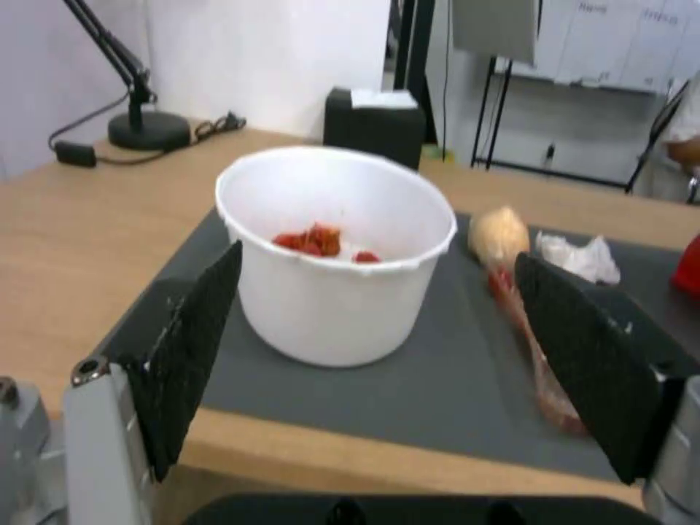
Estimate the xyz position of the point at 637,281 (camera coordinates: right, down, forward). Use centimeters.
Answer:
(40.1, 1.8, 48.7)

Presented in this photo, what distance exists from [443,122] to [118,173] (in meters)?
2.631

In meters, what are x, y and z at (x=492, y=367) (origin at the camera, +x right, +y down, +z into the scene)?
(0.135, 0.073, 0.333)

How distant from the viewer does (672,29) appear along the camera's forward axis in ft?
8.102

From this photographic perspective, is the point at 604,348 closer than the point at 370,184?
Yes

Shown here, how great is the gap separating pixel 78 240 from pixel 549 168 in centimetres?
326.8

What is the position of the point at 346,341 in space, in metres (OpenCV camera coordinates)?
(-0.003, 0.047, 0.290)

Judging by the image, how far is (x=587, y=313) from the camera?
8.8cm

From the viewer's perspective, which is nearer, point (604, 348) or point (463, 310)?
point (604, 348)

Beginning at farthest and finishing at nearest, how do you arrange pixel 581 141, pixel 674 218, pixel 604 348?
pixel 581 141 → pixel 674 218 → pixel 604 348

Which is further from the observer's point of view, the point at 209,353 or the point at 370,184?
the point at 370,184

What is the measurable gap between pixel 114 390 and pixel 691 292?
2.182 ft

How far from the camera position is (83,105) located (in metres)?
0.818

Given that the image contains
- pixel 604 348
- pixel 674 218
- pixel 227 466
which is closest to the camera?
pixel 604 348

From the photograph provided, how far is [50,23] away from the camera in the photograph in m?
0.775

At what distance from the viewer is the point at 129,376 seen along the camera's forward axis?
72mm

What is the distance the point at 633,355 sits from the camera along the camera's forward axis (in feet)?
0.250

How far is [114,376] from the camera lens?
71 millimetres

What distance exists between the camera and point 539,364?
29.6 centimetres

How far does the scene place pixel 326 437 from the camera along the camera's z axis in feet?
0.864

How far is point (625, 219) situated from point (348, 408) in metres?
0.700

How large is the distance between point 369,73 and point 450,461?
71.6 centimetres

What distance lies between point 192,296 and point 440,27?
113.70 inches
